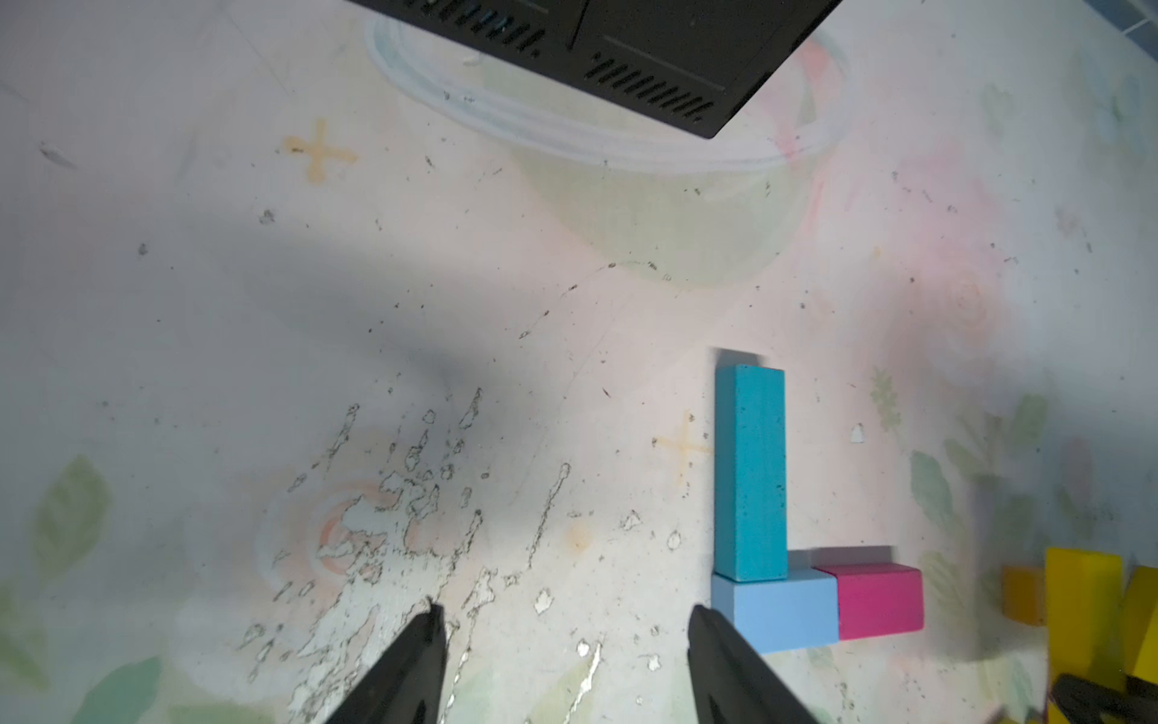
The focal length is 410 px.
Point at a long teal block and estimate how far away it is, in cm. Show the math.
Position in the image: (749, 388)
Opposite edges: (715, 473), (786, 473)
Apparent size = 786 - 715 = 71 px
Real size ≈ 3.2 cm
Depth = focal length × real size / apparent size = 410 × 3.2 / 71 = 18.5 cm
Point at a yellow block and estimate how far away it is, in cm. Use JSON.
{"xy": [1023, 581], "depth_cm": 24.0}
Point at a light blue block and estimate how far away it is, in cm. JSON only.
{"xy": [786, 614], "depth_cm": 17.6}
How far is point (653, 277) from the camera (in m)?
0.19
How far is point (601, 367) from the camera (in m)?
0.18
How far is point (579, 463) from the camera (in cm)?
17.0
